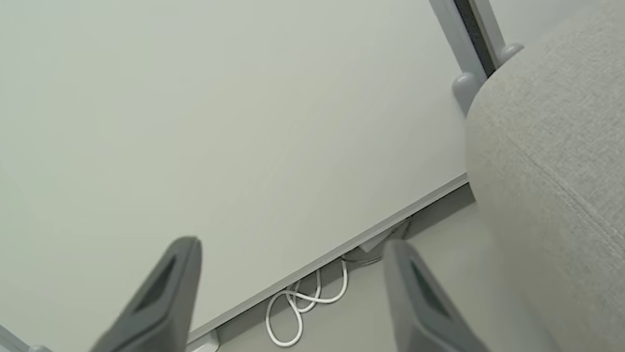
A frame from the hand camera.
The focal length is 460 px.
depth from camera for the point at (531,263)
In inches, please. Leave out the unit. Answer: 13.7
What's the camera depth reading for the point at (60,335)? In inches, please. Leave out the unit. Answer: 33.7
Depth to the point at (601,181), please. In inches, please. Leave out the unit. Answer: 10.7
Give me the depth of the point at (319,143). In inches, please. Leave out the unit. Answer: 29.4
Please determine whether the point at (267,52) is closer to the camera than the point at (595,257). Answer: No
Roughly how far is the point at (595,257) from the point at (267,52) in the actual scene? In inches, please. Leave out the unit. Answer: 20.8
